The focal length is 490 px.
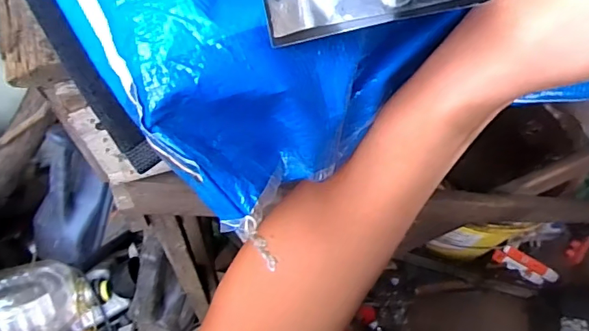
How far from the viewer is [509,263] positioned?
1.042 metres

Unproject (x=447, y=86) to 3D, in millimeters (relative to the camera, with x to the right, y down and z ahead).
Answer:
(66, -34, 215)

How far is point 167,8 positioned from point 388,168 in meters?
0.127

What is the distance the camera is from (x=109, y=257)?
96.0 cm

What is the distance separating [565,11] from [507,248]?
38.17 inches

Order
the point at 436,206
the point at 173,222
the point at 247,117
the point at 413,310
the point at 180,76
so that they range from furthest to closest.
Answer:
the point at 413,310 → the point at 436,206 → the point at 173,222 → the point at 247,117 → the point at 180,76

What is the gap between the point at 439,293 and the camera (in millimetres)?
985

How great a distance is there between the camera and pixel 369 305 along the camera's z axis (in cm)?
100.2

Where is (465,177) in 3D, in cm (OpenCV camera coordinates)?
(30.1, 2.2, 86.3)

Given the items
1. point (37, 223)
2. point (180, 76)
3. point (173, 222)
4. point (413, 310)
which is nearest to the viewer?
point (180, 76)

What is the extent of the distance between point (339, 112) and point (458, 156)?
2.74 inches

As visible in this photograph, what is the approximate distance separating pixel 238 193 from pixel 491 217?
0.491 meters

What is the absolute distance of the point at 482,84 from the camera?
0.683 feet

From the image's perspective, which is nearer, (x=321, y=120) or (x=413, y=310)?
(x=321, y=120)

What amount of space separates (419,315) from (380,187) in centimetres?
80.9

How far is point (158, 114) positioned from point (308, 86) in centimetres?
6.4

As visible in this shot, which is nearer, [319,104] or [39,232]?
[319,104]

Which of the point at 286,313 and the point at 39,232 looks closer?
the point at 286,313

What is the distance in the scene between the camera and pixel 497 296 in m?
0.998

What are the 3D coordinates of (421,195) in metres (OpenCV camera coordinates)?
(0.067, 0.016, 0.259)

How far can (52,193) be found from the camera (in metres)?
0.826

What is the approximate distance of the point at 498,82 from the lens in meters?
0.206

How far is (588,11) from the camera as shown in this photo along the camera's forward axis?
18.1cm
